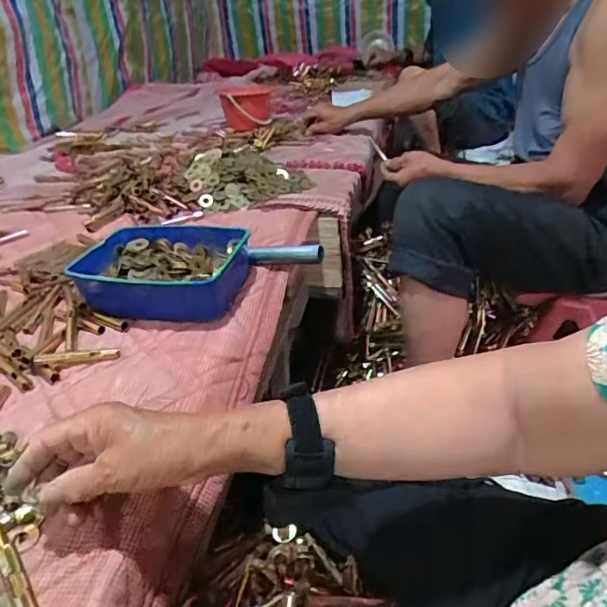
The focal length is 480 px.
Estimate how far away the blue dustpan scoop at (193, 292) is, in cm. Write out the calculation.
Endpoints: (71, 262), (320, 262)
Actual size ~ 31.4 cm
Size in pixels = 320 - 71 = 249 px
Distance from the camera = focal length * actual size / size in pixels = 480 * 31.4 / 249 = 60.5 cm
